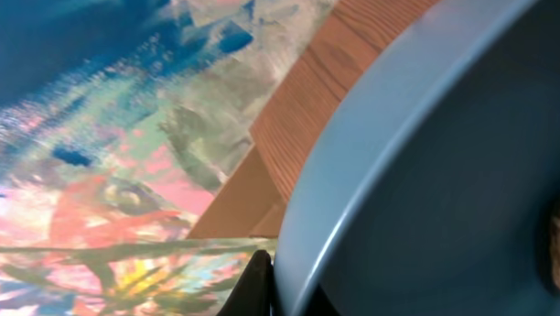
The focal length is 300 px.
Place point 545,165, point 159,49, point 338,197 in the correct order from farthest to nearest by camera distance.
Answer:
1. point 159,49
2. point 545,165
3. point 338,197

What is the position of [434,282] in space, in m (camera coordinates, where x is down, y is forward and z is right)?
(0.061, 0.144, 0.075)

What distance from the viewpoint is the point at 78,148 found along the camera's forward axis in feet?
1.67

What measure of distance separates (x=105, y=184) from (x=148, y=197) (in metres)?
0.10

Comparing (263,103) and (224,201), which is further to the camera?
(224,201)

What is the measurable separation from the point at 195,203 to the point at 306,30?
1.573ft

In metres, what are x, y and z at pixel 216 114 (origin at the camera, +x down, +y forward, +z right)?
(-0.082, 0.569, -0.122)

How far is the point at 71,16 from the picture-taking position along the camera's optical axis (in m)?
0.37

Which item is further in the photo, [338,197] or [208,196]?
[208,196]

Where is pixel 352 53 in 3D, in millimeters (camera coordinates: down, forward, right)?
(-152, 435, 106)

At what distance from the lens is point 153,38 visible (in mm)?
427

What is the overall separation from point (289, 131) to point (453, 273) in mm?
383

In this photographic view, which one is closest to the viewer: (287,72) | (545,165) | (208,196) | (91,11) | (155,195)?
(545,165)

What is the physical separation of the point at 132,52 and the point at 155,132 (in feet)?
0.51

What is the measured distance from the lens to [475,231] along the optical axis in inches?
5.68

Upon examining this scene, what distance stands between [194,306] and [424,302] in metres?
1.29

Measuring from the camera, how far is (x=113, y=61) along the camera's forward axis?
43.0 cm

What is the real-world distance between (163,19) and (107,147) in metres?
0.26

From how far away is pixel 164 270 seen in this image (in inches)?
36.42

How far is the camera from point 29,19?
1.174 feet

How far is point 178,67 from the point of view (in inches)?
18.63

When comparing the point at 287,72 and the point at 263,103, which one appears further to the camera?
the point at 263,103

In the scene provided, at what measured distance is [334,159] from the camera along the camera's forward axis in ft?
0.23
